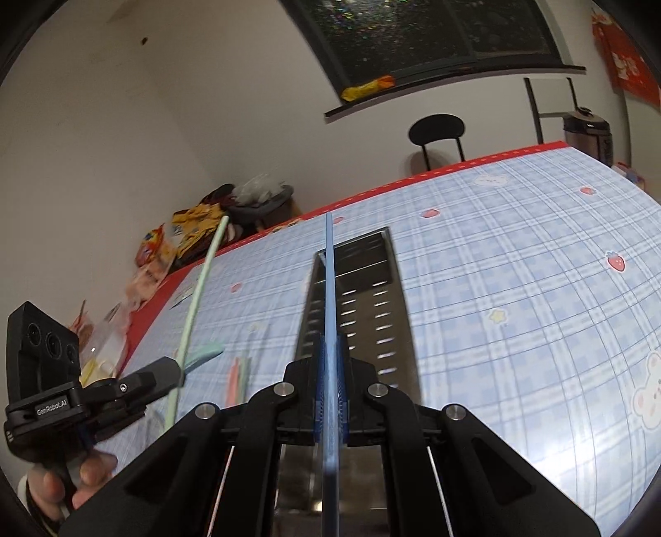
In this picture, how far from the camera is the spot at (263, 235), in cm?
60.2 centimetres
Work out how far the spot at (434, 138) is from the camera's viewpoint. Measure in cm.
85.3 centimetres
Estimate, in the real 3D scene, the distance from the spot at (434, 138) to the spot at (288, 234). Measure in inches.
30.0 inches
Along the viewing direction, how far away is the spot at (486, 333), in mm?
173 millimetres
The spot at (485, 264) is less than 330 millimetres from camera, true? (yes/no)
Yes
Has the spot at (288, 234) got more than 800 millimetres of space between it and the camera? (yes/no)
No
